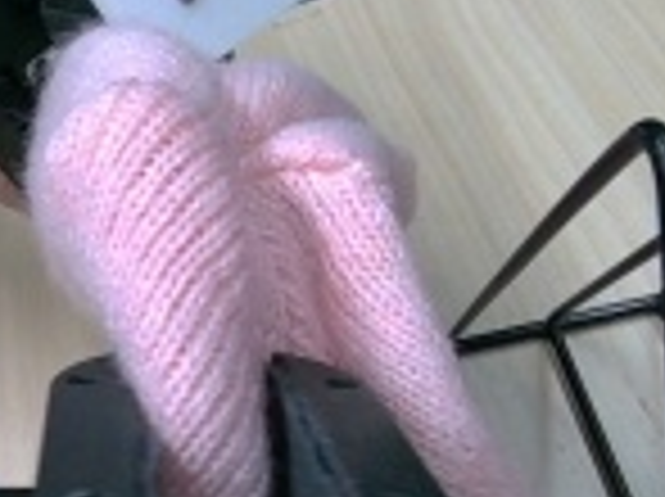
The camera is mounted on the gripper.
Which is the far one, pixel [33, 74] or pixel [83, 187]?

pixel [33, 74]

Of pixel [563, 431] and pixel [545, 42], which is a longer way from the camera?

pixel [545, 42]

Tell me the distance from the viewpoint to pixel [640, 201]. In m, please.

approximately 0.342 m

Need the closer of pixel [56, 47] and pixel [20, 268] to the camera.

pixel [56, 47]

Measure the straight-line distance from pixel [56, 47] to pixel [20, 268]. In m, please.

approximately 0.160 m

